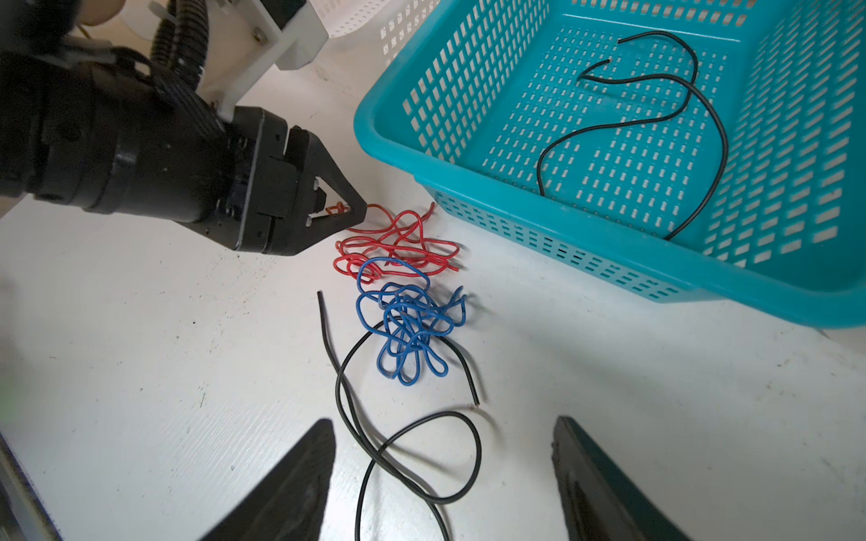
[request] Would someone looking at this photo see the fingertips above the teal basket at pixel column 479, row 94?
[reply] no
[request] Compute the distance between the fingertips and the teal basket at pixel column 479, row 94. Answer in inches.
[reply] 11
